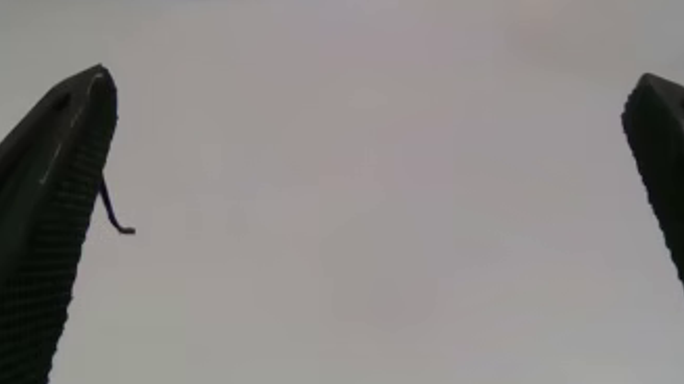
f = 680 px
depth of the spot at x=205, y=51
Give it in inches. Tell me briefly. From where the picture was taken, the spot at x=205, y=51 is about 16.5 in away.
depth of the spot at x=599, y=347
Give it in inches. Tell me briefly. From where the picture was taken, the spot at x=599, y=347 is about 11.0 in away.
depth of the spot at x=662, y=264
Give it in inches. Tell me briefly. From where the picture was taken, the spot at x=662, y=264 is about 12.1 in away.
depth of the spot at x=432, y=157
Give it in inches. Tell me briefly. From where the picture was taken, the spot at x=432, y=157 is about 13.9 in away.
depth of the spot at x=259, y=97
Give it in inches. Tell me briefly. From where the picture was taken, the spot at x=259, y=97 is about 15.2 in away.
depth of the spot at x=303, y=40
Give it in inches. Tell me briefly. From where the picture was taken, the spot at x=303, y=40 is about 16.7 in away.
